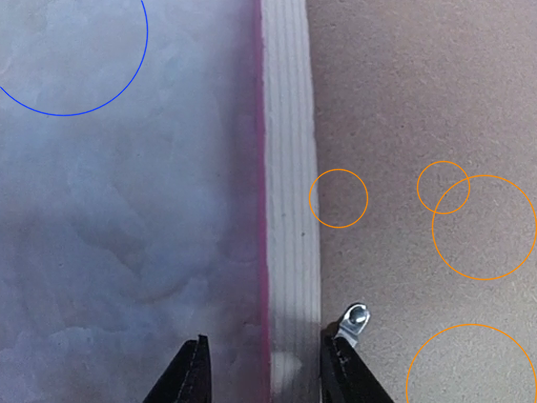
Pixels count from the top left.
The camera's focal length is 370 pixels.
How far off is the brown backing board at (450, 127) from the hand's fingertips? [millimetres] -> 98 millimetres.
